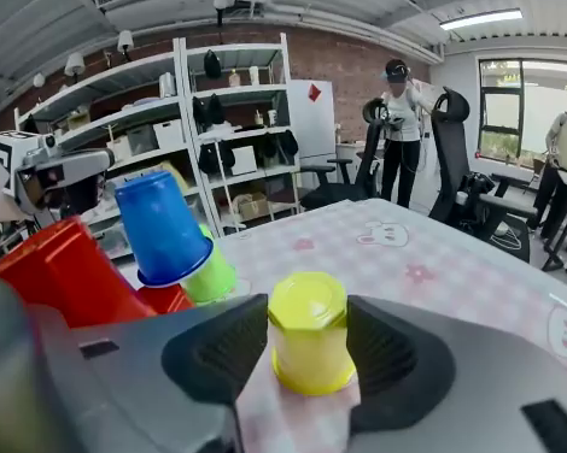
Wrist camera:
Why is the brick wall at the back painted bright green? It isn't green; the brick is reddish-brown.
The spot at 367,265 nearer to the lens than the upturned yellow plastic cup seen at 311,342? no
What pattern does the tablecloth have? Pink and white checks with little cartoon designs
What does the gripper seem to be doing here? It seems to be picking up or placing a plastic cup, perhaps to stack or sort it with the others.
